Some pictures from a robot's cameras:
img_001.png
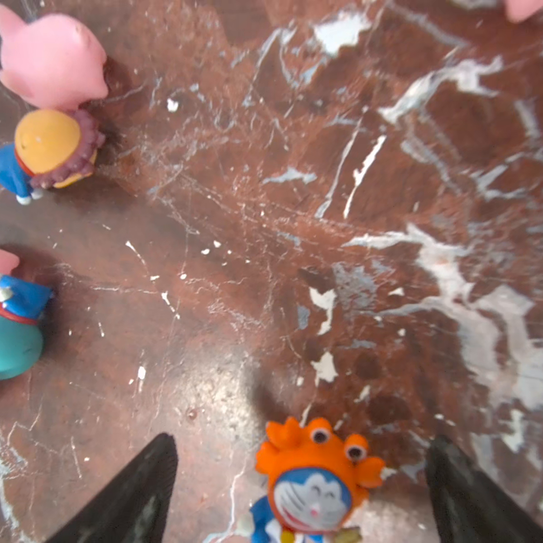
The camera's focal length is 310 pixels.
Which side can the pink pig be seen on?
Left
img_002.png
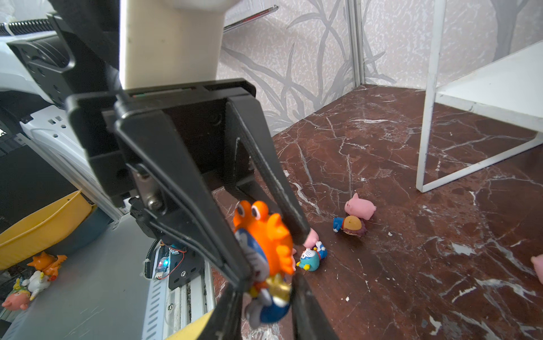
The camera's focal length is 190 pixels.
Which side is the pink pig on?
Right
